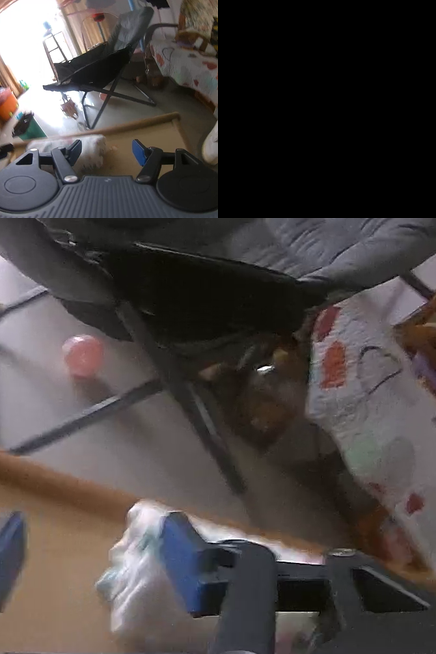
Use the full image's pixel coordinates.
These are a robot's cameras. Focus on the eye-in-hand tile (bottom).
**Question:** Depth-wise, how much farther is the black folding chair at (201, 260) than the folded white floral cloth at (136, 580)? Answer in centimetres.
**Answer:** 44.6 cm

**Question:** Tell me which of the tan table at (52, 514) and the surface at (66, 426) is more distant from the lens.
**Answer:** The surface at (66, 426)

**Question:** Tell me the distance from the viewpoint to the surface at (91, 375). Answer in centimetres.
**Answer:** 110.5 cm

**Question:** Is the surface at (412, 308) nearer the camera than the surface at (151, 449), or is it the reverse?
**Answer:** The surface at (151, 449)

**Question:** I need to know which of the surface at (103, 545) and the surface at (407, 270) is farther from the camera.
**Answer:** The surface at (407, 270)

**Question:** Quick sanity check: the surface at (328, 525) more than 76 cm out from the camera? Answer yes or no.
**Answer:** Yes

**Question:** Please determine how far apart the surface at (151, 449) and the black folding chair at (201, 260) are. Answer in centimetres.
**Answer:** 50.1 cm

